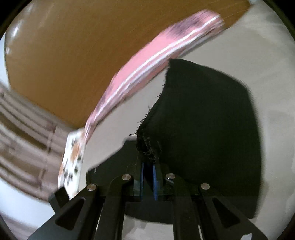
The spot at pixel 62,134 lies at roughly 1020mm from the camera.
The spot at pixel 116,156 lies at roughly 378mm from the camera.
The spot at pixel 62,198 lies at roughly 187mm from the camera.
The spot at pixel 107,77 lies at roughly 640mm from the camera.
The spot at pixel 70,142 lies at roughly 888mm from the camera.
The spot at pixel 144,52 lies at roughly 394mm from the camera.
